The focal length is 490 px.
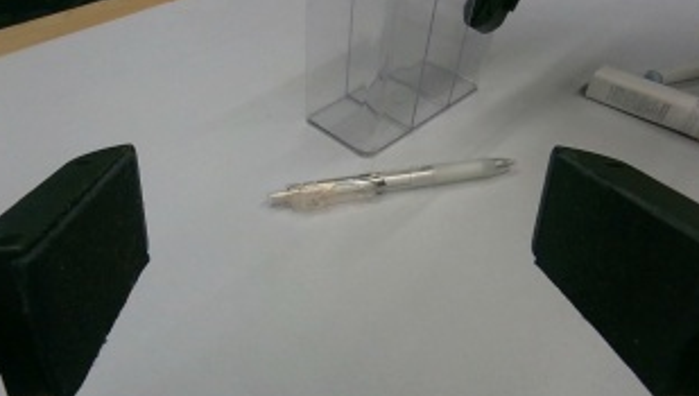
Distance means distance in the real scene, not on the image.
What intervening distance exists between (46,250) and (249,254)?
0.619 ft

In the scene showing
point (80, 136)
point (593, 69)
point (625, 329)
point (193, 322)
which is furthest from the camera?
point (593, 69)

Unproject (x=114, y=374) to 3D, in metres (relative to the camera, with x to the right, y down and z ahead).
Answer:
(-0.099, 0.074, 0.198)

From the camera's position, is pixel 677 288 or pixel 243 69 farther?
pixel 243 69

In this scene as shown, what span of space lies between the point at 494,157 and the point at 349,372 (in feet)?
0.568

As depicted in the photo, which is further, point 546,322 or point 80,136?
point 80,136

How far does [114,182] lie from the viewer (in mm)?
82

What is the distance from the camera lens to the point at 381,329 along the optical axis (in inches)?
8.83

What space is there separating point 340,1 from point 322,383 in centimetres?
19.2

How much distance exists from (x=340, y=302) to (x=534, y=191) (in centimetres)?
14.2

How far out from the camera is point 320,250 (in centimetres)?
25.6

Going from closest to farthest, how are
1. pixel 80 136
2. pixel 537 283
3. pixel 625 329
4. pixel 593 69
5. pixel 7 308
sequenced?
pixel 7 308, pixel 625 329, pixel 537 283, pixel 80 136, pixel 593 69

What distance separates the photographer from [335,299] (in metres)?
0.234

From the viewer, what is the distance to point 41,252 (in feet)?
0.203

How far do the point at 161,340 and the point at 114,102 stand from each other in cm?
20.4

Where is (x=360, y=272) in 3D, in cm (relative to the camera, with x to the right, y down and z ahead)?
(0.5, 3.7, 24.6)

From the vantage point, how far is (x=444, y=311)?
0.768 feet

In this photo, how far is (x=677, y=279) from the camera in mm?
74

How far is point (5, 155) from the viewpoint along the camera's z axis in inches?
11.52

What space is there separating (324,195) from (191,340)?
0.108m

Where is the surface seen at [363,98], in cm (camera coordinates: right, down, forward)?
(0.7, -5.9, 29.5)

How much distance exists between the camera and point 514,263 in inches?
10.17

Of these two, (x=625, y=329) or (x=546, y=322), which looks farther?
(x=546, y=322)
